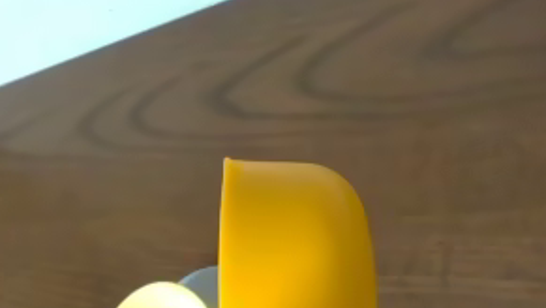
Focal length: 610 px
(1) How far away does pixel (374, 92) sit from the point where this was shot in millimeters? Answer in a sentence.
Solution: The photo places pixel (374, 92) at a depth of 442 mm.
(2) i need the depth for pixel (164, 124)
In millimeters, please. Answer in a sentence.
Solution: Seen from the camera, pixel (164, 124) lies at a depth of 573 mm.
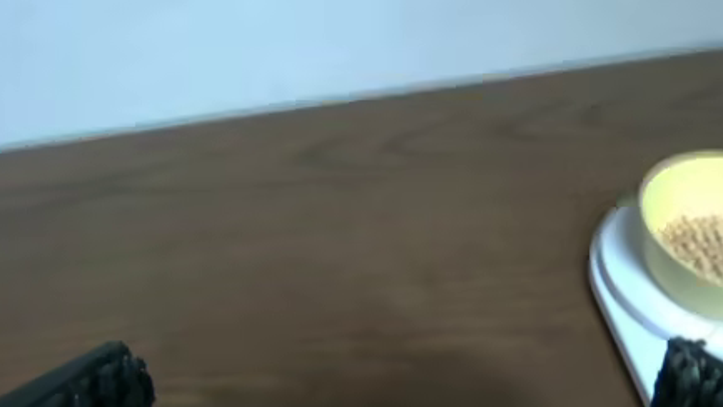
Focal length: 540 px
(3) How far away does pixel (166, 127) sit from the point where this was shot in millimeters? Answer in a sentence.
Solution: The photo places pixel (166, 127) at a depth of 604 mm.
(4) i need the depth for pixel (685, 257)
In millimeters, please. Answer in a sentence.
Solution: Seen from the camera, pixel (685, 257) lies at a depth of 317 mm.
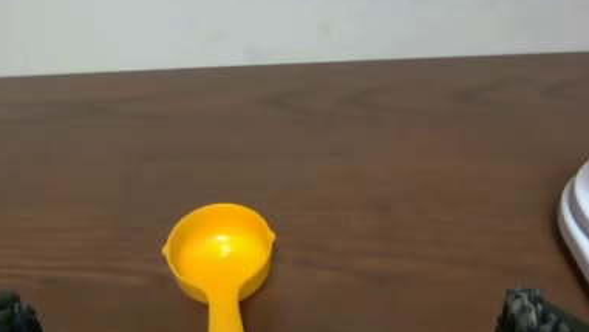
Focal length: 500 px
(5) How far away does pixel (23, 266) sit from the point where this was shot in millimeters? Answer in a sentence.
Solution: The photo places pixel (23, 266) at a depth of 331 mm.
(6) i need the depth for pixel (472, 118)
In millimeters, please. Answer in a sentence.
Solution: Seen from the camera, pixel (472, 118) lies at a depth of 468 mm.
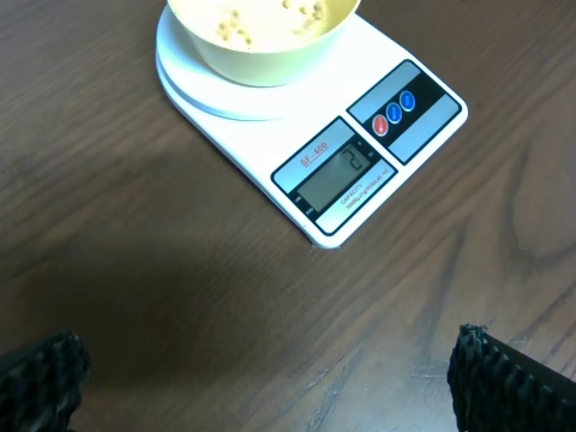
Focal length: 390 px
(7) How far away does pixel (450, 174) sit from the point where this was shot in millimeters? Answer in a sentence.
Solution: The photo places pixel (450, 174) at a depth of 278 mm.
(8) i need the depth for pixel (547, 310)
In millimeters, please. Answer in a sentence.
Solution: Seen from the camera, pixel (547, 310) lies at a depth of 245 mm.
